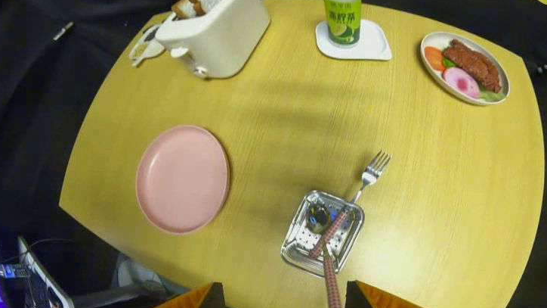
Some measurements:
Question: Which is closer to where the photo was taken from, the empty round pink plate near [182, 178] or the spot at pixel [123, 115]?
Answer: the empty round pink plate near [182, 178]

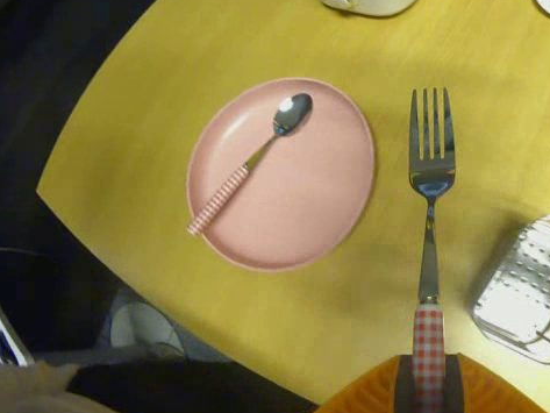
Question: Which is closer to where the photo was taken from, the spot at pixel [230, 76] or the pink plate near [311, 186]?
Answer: the pink plate near [311, 186]

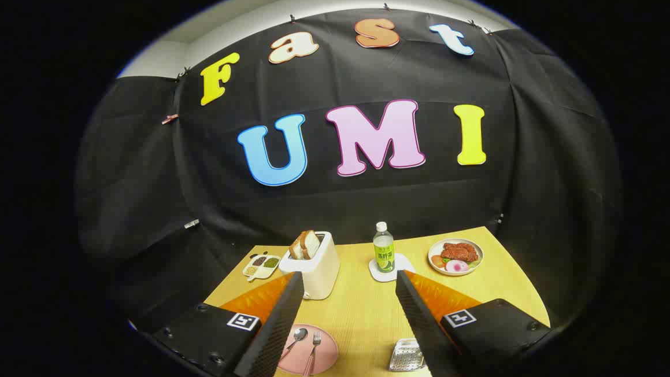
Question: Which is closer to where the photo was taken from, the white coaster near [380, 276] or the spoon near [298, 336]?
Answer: the spoon

